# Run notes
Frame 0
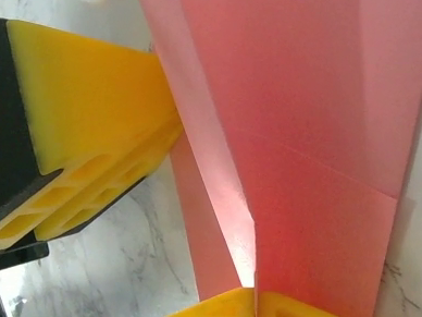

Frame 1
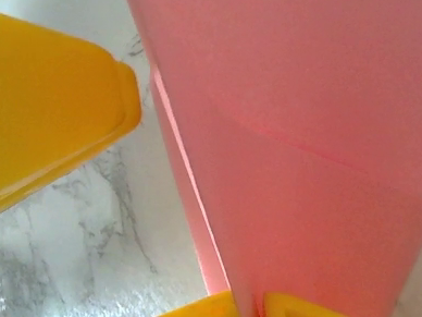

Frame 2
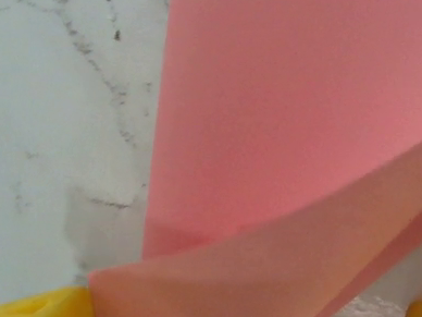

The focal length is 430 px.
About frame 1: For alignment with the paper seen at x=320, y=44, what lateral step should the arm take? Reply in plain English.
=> Laterally, the paper seen at x=320, y=44 lies away from the gripper tips by 1.5 cm to the right.
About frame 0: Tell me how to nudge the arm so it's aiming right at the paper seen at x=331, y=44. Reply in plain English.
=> In the plane normal to the approach direction, the tool must move to align with the paper seen at x=331, y=44 by 1.4 cm to the right and 5.5 cm up.
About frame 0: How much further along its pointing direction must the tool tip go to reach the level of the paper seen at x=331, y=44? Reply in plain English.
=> Along the gripper's pointing direction, the paper seen at x=331, y=44 lies ahead of the fingertips by 1.5 cm.
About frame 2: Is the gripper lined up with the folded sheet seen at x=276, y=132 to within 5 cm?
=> yes
